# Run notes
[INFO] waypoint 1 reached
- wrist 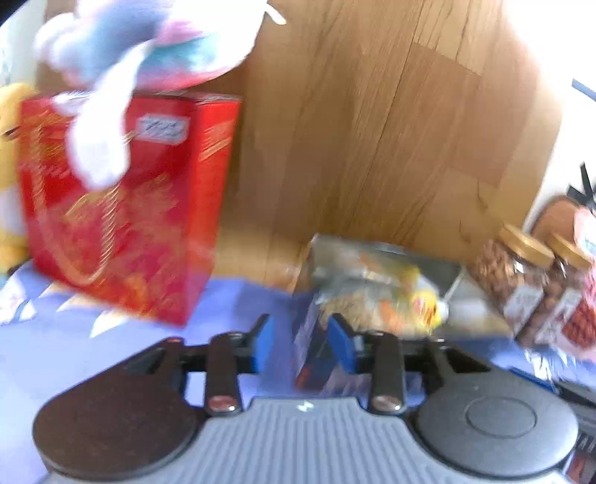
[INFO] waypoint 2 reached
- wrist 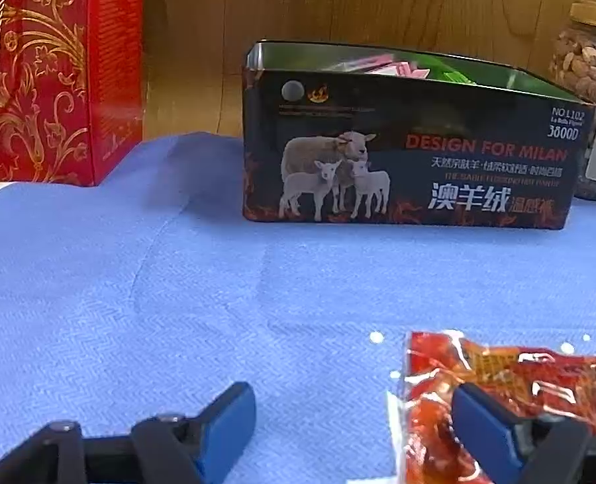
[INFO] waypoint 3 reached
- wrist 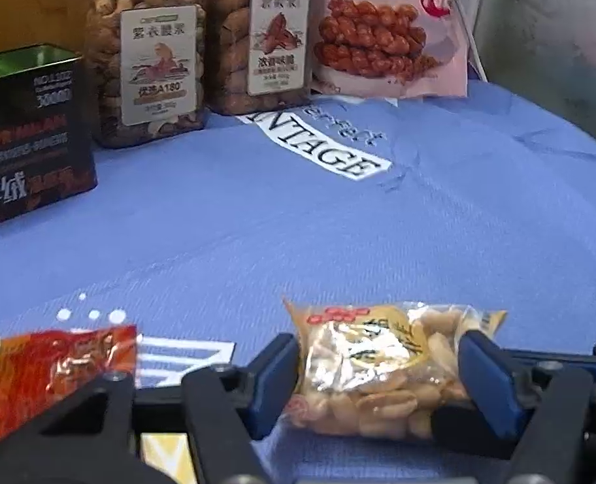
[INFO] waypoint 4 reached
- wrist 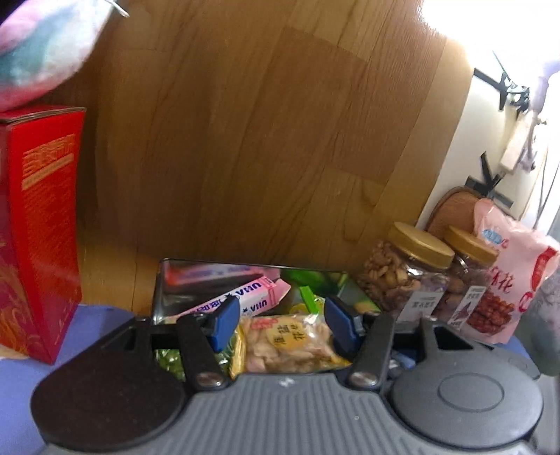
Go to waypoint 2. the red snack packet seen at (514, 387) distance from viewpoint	161 mm.
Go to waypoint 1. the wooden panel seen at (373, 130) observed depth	268 mm.
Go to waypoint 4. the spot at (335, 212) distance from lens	302 mm.
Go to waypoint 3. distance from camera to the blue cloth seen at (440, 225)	271 mm.
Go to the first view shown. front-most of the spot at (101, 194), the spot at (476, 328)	The spot at (101, 194).
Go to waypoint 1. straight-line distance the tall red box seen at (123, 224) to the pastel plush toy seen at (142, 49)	129 mm.
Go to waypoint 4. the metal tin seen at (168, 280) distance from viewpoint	206 mm.
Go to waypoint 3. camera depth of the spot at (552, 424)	72 mm.
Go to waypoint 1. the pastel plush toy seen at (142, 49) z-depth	102 mm.
